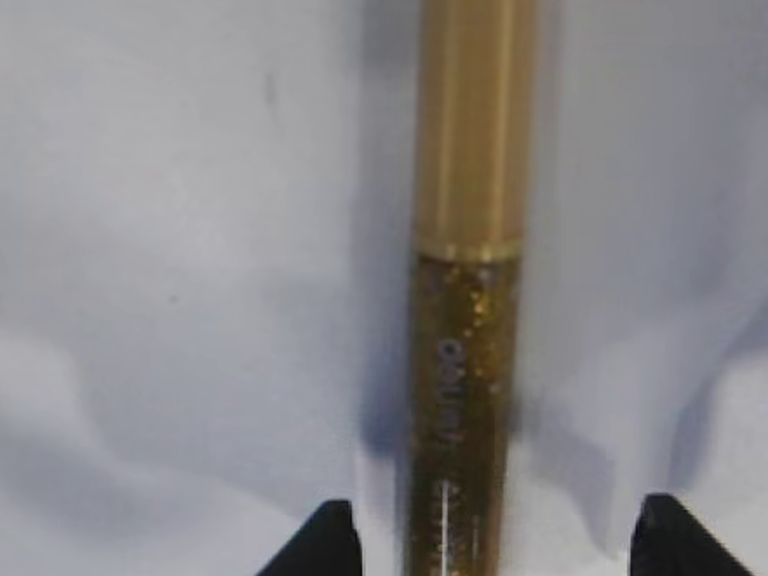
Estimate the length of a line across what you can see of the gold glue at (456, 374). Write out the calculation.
True size ~ 1.3 cm
Endpoints: (411, 373), (512, 377)
Apparent size = sqrt((512 - 411)**2 + (377 - 373)**2) = 101 px
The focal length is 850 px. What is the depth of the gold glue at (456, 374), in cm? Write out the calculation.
Distance from the camera = focal length * true size / apparent size = 850 * 1.3 / 101 = 10.9 cm
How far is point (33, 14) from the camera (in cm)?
10.5
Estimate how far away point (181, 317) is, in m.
0.12
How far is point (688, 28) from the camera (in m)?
0.10
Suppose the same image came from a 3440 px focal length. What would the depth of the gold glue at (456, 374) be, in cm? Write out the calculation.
Distance from the camera = focal length * true size / apparent size = 3440 * 1.3 / 101 = 44.3 cm
